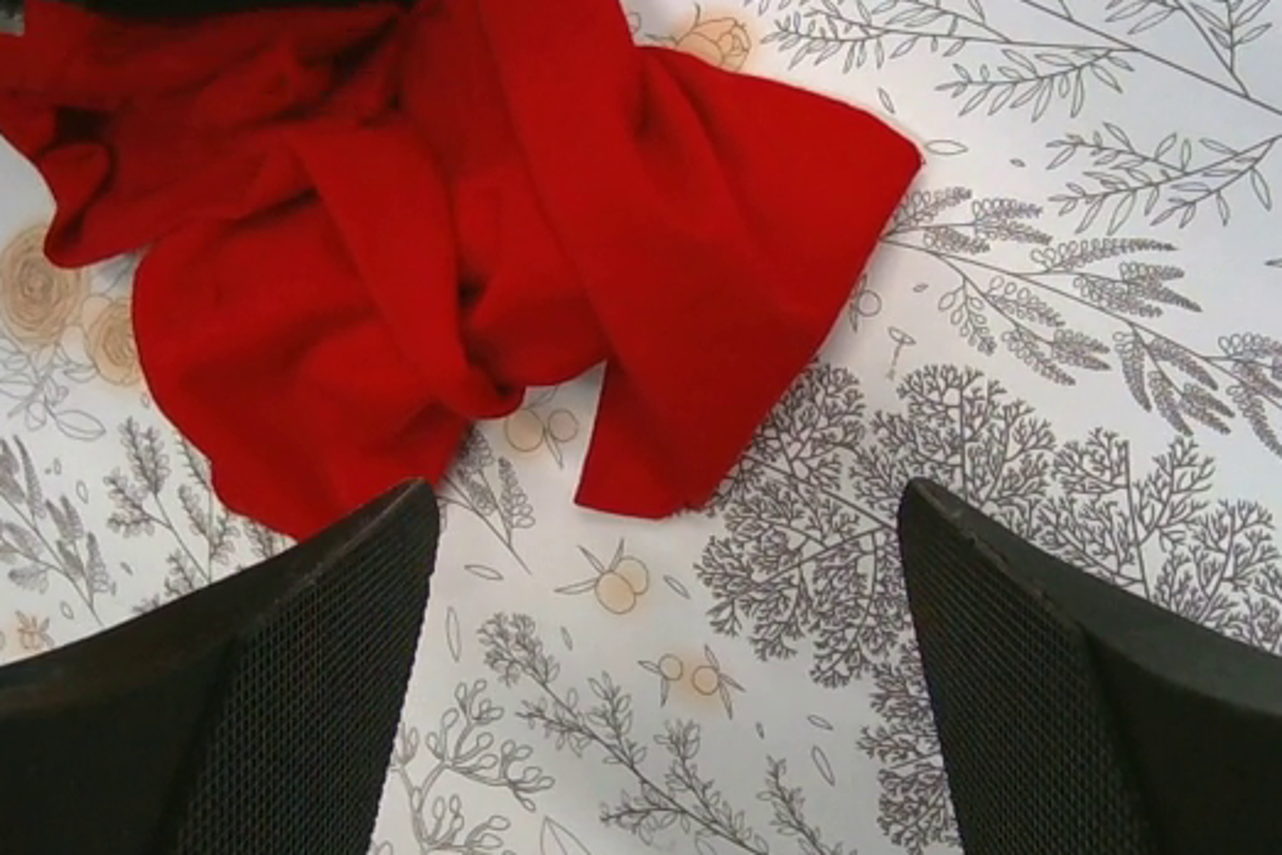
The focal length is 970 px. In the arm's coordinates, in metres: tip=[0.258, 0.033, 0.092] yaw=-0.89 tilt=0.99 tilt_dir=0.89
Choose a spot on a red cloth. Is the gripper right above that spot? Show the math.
Red cloth: at (408, 217)
Where the gripper would land: (774, 487)
Error right in the picture ≈ -0.066 m
Error up in the picture ≈ 0.057 m
Picture right, in the arm's axes = (cos(yaw), sin(yaw)) = (cos(-0.89), sin(-0.89)) = (0.629, -0.777)
Picture up, in the arm's axes = (-sin(yaw), cos(yaw)) = (0.777, 0.629)
Move = error right * picture right + error up * picture up = -0.066 * (0.629, -0.777) + 0.057 * (0.777, 0.629) = (0.003, 0.087) m
New position = tip + move = (0.258, 0.033) + (0.003, 0.087) = (0.261, 0.120) m
Distance to move = sqrt(0.003^2 + 0.087^2) = 0.087 m
Lined up (within 0.02 m)? 0.087 >= 0.02, so no
